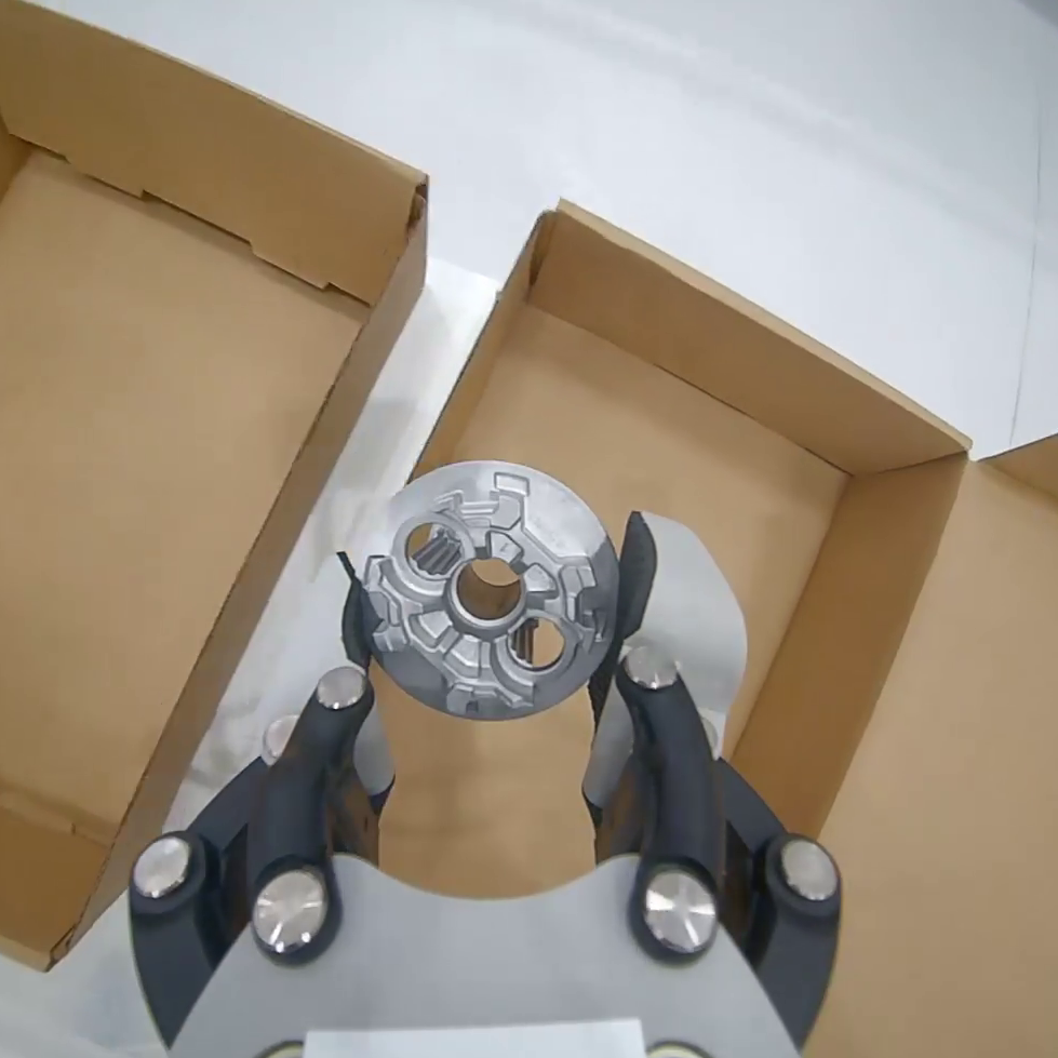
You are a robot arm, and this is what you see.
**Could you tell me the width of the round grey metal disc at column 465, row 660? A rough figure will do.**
Looks like 5 cm.

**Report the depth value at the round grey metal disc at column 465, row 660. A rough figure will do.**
11 cm.

